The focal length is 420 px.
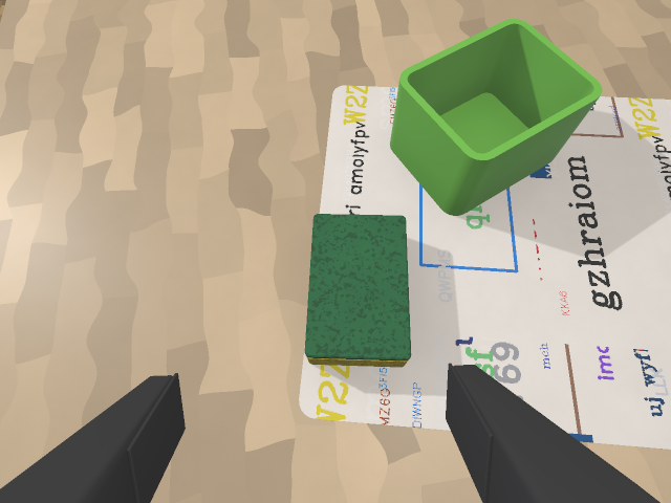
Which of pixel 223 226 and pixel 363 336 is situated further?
pixel 223 226

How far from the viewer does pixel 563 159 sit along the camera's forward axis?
0.39 meters

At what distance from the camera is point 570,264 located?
349 mm

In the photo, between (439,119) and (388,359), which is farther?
(439,119)

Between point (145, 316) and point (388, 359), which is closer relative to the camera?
point (388, 359)

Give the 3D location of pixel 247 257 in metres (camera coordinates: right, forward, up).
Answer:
(-0.075, 0.358, -0.005)

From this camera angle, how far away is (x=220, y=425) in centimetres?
30.3

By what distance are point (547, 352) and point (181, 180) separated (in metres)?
0.34

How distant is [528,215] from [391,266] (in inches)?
5.72

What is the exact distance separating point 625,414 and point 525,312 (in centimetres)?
9.4

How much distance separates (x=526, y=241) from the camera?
358mm

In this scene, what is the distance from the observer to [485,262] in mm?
351

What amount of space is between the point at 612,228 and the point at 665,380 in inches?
4.97

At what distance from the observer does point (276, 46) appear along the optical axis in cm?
46.3

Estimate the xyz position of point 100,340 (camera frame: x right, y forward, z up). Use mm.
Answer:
(-186, 331, -70)

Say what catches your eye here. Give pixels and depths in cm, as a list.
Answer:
- sponge [359,291]: 30.7 cm
- bin [488,113]: 41.3 cm

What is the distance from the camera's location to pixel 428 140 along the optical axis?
33.5cm

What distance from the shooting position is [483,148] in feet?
1.30
